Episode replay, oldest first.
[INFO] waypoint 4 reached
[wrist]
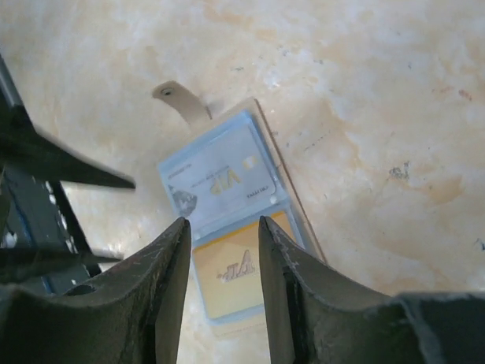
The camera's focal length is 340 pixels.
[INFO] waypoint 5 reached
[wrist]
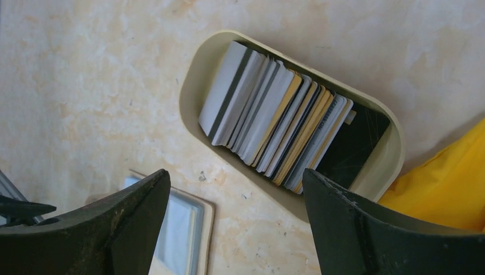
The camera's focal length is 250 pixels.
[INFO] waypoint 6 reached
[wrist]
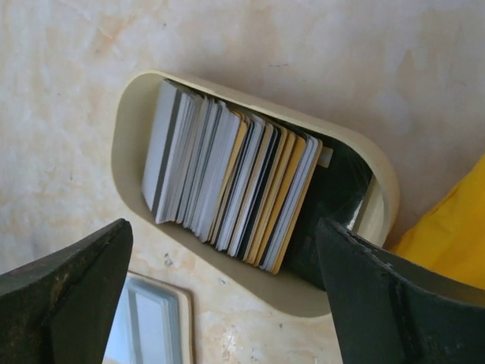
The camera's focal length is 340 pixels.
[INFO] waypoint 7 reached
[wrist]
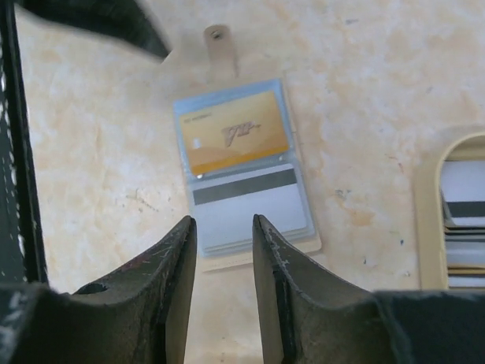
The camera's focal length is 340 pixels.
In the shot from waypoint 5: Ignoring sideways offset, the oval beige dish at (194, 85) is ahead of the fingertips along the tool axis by 115 millimeters.
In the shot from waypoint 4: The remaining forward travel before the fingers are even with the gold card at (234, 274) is 25 millimeters.
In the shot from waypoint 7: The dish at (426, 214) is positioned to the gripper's right.
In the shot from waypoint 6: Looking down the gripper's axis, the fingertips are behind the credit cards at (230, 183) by 48 millimeters.
